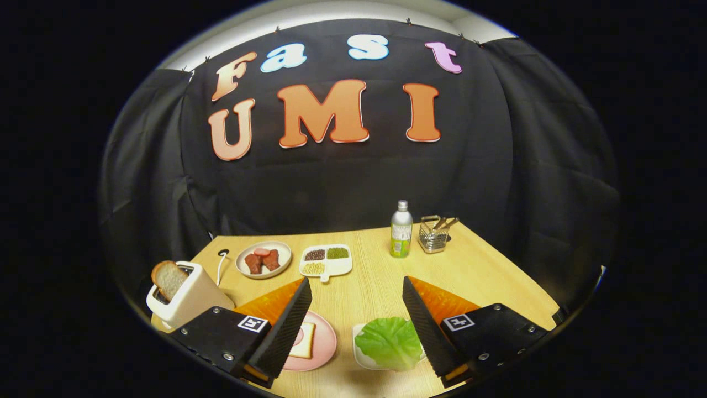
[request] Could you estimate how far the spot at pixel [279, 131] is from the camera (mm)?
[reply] about 629 millimeters
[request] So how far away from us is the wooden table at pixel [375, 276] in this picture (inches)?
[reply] about 17.1 inches
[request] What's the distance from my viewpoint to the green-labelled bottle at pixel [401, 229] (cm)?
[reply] about 47.2 centimeters
